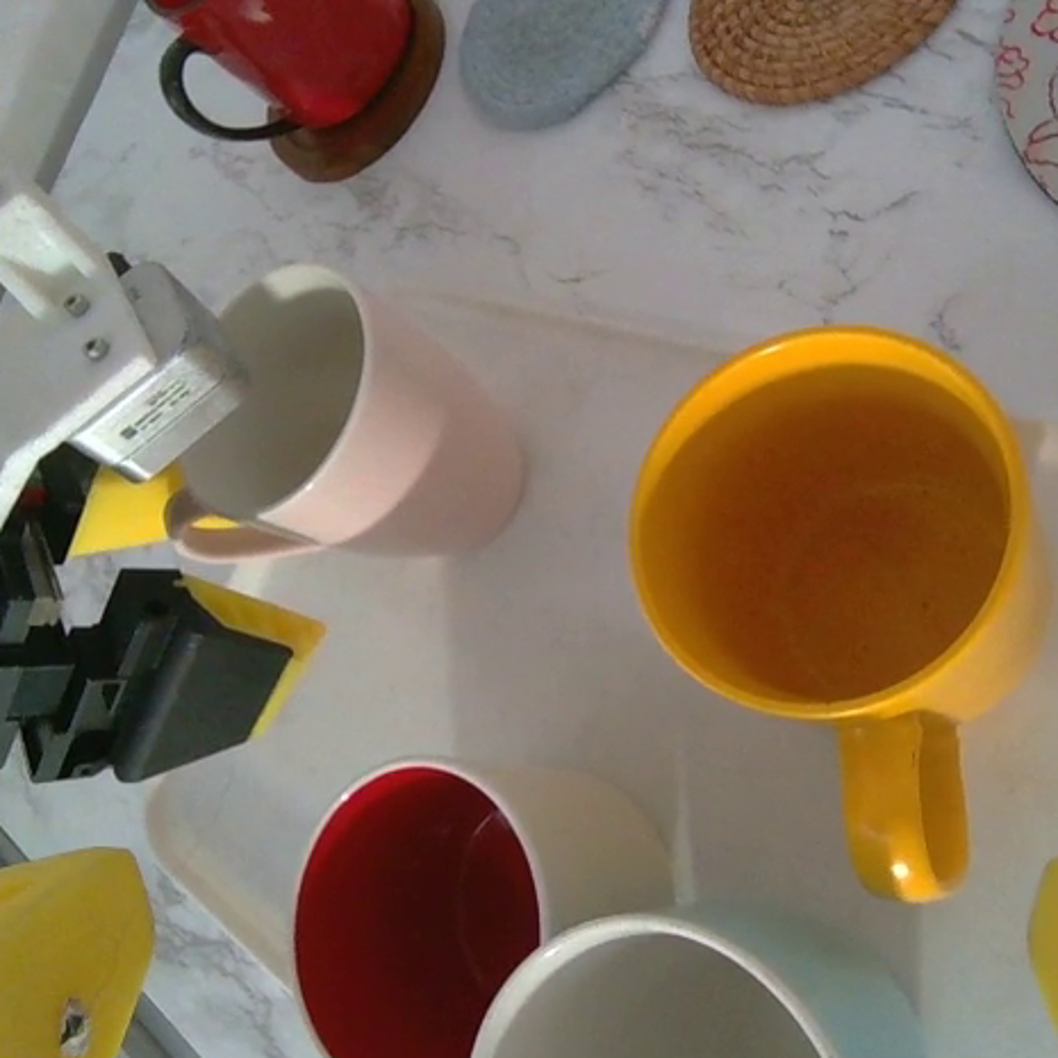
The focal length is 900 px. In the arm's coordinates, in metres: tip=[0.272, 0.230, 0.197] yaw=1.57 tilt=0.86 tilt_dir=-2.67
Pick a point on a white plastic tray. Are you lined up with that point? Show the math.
White plastic tray: at (565, 660)
Going straight down, the gripper lands at: (836, 873)
Error right in the picture ≈ -0.107 m
Error up in the picture ≈ 0.067 m
Picture right, in the arm's axes = (cos(yaw), sin(yaw)) = (cos(1.57), sin(1.57)) = (0.001, 1.000)
Picture up, in the arm's axes = (-sin(yaw), cos(yaw)) = (-1.000, 0.001)
Move = error right × picture right + error up × picture up = -0.107 × (0.001, 1.000) + 0.067 × (-1.000, 0.001) = (-0.067, -0.107) m
Goal = tip + move = (0.272, 0.230) + (-0.067, -0.107) = (0.205, 0.123) m
Length of the move = √((-0.067)² + (-0.107)²) = 0.126 m
Lined up (within 0.02 m)? 0.126 ≥ 0.02, so no
